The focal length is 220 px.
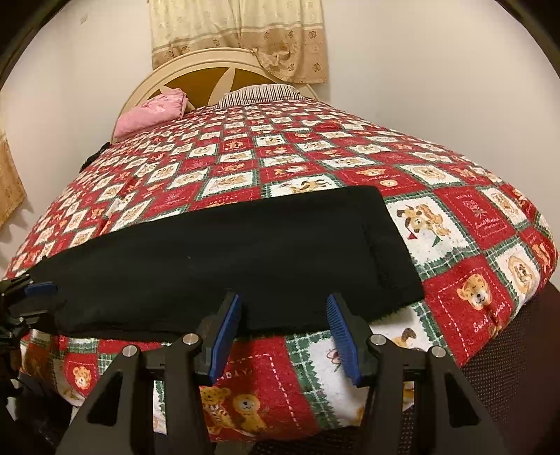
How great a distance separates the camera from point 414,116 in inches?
44.57

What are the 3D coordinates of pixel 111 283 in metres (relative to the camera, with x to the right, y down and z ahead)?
(-0.166, 0.042, 0.156)

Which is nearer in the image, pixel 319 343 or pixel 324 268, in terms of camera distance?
pixel 319 343

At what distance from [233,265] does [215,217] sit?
5.8cm

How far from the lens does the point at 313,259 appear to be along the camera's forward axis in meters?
0.142

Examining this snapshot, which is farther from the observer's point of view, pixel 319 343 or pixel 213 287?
pixel 213 287

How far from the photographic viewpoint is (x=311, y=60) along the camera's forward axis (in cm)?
132.3

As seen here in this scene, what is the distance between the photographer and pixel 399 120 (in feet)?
4.357

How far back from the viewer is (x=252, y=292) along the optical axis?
13.5 centimetres

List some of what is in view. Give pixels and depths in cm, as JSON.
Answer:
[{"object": "pink pillow", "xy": [151, 112], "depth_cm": 110.8}, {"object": "striped pillow", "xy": [259, 93], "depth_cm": 124.5}]

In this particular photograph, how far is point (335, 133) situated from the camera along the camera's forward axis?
1.823 feet

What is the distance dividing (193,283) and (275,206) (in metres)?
0.091

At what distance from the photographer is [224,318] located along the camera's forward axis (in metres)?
0.094

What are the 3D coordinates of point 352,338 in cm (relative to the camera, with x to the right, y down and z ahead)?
(2.9, 4.0, 7.8)

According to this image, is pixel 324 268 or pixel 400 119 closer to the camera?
pixel 324 268

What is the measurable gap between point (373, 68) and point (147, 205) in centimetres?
216.6

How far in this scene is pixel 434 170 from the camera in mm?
252

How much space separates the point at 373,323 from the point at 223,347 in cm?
8.7
